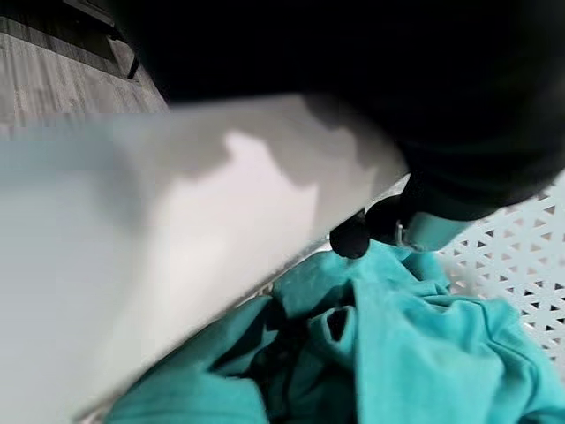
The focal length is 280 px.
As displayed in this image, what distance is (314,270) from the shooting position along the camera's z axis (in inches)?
4.99

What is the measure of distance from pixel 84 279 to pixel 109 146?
2.3cm

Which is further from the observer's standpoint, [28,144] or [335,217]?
[335,217]

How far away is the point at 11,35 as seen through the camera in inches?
34.66

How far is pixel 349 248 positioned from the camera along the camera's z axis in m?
0.10

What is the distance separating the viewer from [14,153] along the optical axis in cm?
4.2

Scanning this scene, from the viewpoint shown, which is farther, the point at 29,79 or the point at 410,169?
the point at 29,79

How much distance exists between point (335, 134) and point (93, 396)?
0.07 m

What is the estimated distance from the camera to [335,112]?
0.06m

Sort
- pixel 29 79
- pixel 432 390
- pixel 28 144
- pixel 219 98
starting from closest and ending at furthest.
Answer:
pixel 28 144
pixel 219 98
pixel 432 390
pixel 29 79

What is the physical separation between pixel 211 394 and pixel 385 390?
0.181 feet

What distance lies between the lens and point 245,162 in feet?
0.17

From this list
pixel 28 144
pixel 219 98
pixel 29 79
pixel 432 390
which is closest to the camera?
pixel 28 144

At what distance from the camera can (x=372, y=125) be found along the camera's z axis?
66 mm

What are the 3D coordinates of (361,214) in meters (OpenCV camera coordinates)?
(0.024, -0.005, 0.091)

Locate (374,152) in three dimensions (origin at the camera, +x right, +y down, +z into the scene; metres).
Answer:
(0.022, -0.019, 0.071)

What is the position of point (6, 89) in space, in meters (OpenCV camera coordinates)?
(-0.806, -0.396, 0.775)

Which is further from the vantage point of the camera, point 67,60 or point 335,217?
point 67,60

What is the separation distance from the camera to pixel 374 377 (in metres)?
0.09

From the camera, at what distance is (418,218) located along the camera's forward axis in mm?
80

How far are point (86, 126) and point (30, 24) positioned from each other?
146.6cm

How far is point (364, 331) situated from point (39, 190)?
9.8 centimetres
